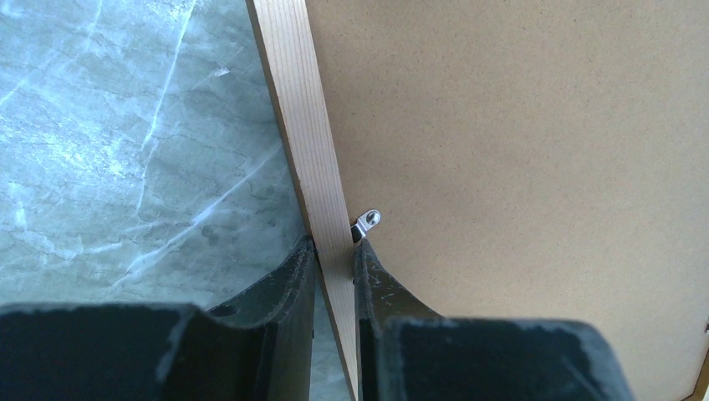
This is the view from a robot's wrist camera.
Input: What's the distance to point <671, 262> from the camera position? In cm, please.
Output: 25.5 cm
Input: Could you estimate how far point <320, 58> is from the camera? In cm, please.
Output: 12.7 cm
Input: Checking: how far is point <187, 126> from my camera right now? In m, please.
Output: 0.126 m
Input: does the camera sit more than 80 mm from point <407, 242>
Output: Yes
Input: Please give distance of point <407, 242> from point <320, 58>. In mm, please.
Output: 89 mm
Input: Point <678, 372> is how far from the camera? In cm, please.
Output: 32.2 cm
